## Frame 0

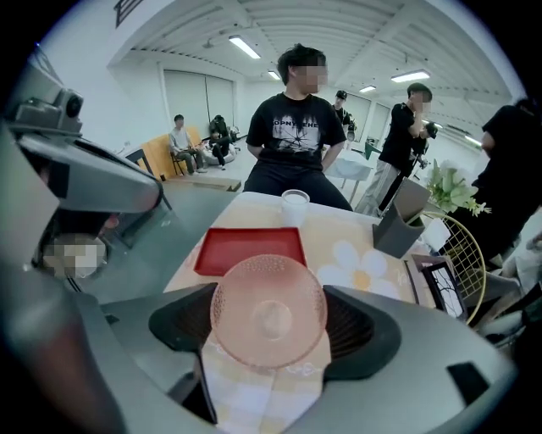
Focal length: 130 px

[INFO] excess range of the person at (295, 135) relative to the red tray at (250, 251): 13.8 inches.
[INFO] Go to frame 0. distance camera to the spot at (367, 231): 11.4 inches.
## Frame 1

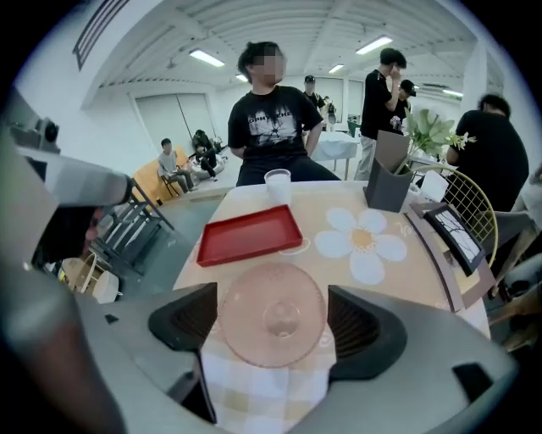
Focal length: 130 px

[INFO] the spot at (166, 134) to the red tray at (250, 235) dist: 156.0 inches.
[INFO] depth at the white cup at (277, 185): 9.9 inches.
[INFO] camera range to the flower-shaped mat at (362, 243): 7.9 inches.
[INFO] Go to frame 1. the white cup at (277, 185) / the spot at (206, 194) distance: 81.4 inches.
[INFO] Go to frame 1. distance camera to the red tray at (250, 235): 9.9 inches.
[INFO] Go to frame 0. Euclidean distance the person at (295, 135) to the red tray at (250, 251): 25.0 inches.
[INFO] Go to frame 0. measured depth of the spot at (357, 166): 55.2 inches.
